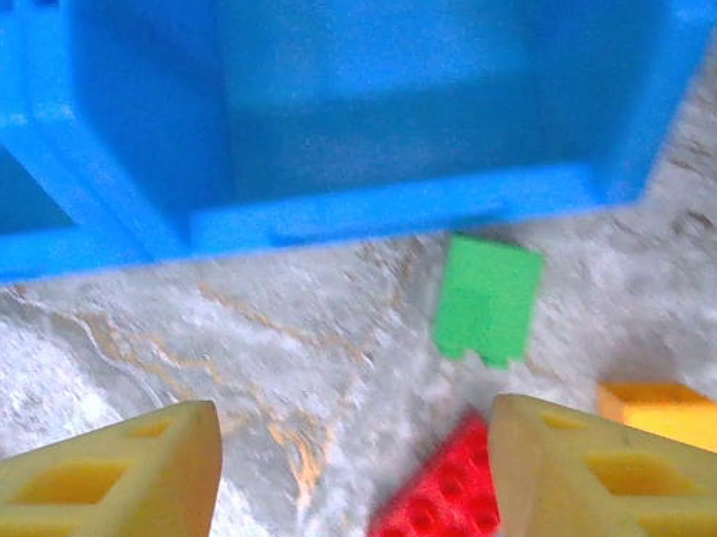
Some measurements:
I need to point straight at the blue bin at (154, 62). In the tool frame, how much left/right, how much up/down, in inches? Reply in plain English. The in-plane displacement from the gripper axis to the blue bin at (154, 62) amounts to 2.4 in left and 1.6 in up.
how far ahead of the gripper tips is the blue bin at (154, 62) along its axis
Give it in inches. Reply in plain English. Only counting the approach direction, the blue bin at (154, 62) is forward of the fingertip plane by 4.2 in.
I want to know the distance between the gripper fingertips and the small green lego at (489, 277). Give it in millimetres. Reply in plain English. The small green lego at (489, 277) sits 111 mm from the gripper's fingertips.
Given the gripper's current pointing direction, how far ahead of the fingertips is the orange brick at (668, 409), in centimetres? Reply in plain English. The along-axis distance from the fingertips to the orange brick at (668, 409) works out to 7.0 cm.
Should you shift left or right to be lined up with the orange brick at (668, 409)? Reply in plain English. For alignment with the orange brick at (668, 409), the direction of travel is right.
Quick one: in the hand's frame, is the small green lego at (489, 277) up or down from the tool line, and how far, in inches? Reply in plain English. The up/down offset of the small green lego at (489, 277) from the tool axis, in the tool frame, is 1.2 in down.
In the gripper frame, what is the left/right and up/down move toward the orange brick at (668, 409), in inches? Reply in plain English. Aligning the claw with the orange brick at (668, 409) in the gripper's own frame takes 4.2 in right and 2.6 in down.
